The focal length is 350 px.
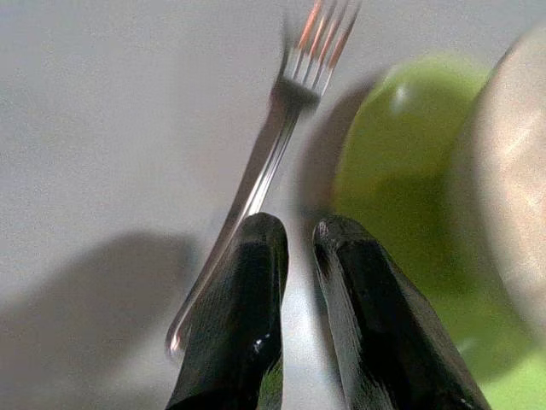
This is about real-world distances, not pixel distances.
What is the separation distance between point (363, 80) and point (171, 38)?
8.8 centimetres

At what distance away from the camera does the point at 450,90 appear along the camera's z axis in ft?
0.569

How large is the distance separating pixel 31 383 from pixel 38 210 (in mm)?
54

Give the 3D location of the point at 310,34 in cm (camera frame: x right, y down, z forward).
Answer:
(1.8, -7.8, 16.1)

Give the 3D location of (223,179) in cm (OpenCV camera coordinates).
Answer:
(-1.9, -0.9, 13.8)

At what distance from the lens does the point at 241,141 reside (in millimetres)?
144

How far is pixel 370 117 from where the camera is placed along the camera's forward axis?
0.521ft

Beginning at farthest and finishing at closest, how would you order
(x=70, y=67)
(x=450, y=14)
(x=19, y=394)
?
1. (x=450, y=14)
2. (x=70, y=67)
3. (x=19, y=394)

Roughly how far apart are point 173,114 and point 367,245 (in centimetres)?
9.7

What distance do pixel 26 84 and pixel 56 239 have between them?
58 mm

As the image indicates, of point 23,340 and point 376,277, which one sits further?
point 23,340

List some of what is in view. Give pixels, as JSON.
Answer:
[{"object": "plate", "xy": [400, 161]}]

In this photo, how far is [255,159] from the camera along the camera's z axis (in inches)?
5.66

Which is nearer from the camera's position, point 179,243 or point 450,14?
point 179,243

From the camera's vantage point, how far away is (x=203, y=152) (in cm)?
13.9

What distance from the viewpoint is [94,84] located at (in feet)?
0.432

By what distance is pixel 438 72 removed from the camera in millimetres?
173

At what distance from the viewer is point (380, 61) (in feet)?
0.549
